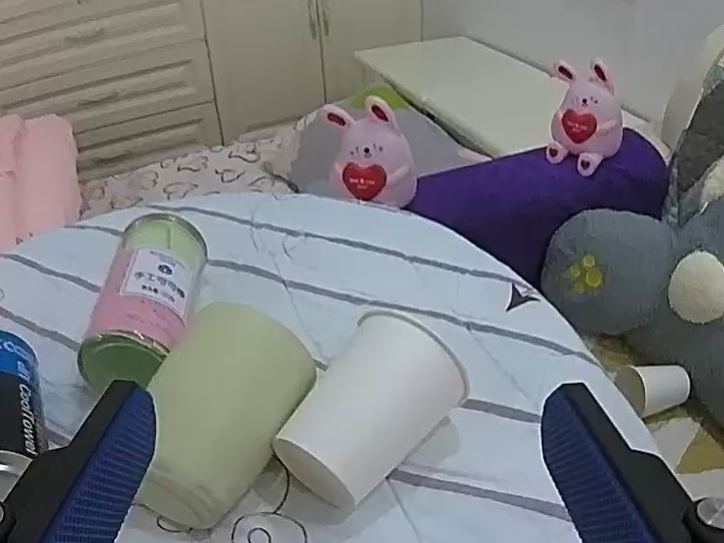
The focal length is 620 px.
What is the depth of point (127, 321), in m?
0.338
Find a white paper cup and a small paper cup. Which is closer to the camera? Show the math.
White paper cup: at (373, 415), depth ≈ 28.5 cm
Small paper cup: at (658, 385), depth ≈ 68.0 cm
Compare the depths: 28.5 < 68.0
Closer to the camera: white paper cup
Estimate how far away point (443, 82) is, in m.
1.544
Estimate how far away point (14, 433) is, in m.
0.278
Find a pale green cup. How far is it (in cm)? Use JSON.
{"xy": [222, 413], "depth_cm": 28.3}
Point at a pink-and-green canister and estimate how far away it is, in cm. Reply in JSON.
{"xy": [147, 298], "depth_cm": 35.7}
